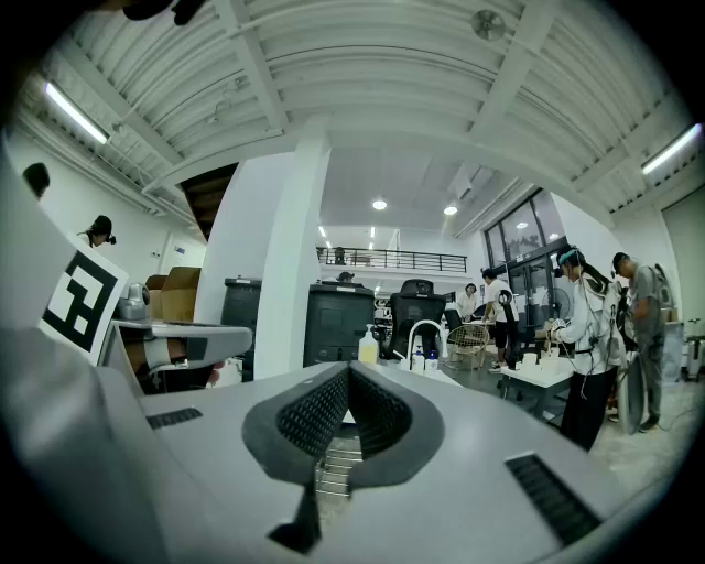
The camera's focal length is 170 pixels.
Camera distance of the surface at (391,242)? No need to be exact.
6.7 m
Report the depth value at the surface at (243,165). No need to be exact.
1.5 m
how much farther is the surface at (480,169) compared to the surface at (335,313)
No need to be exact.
2.2 m
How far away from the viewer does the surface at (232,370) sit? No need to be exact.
0.7 m
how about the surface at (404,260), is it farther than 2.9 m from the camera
yes
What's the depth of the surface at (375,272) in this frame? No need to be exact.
6.5 m
